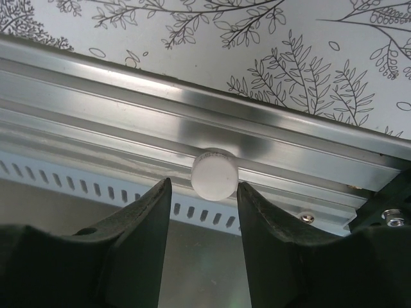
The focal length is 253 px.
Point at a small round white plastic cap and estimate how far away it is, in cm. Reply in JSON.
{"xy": [214, 174], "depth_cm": 15.3}
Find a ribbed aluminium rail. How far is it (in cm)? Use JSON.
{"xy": [97, 97], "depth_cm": 14.1}
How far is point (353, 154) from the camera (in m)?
0.142
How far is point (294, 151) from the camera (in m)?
0.147
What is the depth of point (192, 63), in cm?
11.8
